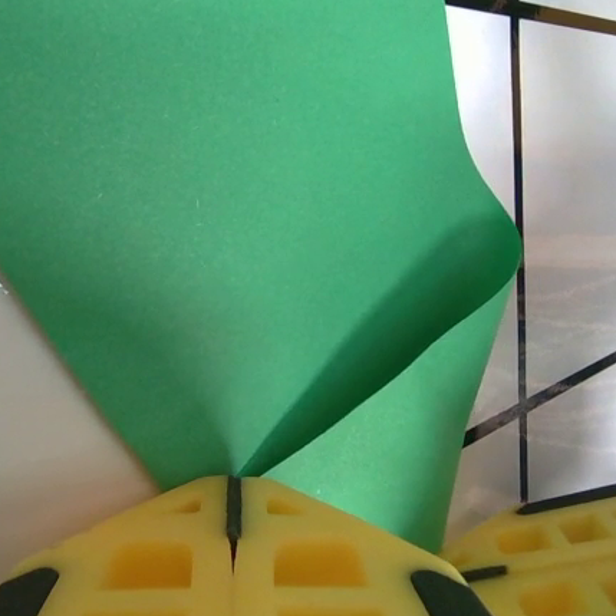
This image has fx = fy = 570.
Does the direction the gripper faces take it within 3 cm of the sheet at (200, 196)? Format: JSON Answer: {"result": false}
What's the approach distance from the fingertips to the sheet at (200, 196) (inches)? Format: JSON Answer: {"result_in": 0.6}
